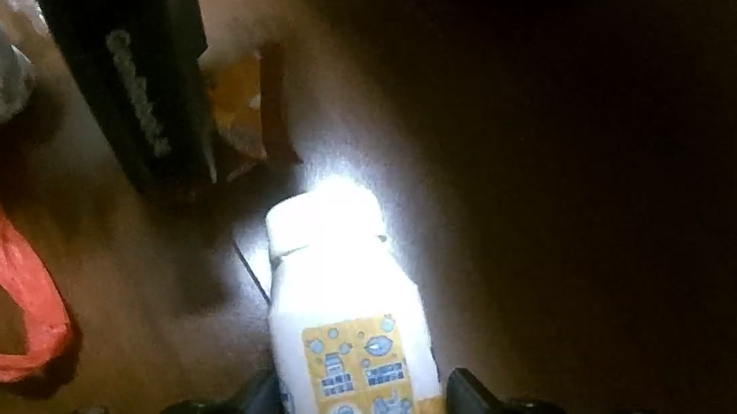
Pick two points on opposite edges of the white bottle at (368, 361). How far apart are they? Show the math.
Real span ≈ 4.0 cm
Edge pixels: (280, 380), (430, 348)
Span in the image = √((430 − 280)² + (380 − 348)²) = 153 px
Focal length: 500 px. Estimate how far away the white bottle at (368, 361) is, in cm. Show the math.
Depth = focal length × real span ÷ span in the image = 500 × 4.0 ÷ 153 = 13.1 cm
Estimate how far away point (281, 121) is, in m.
0.221
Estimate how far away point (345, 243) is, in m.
0.139
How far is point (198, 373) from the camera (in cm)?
19.8
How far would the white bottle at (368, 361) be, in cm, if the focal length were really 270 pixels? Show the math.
Depth = focal length × real span ÷ span in the image = 270 × 4.0 ÷ 153 = 7.1 cm
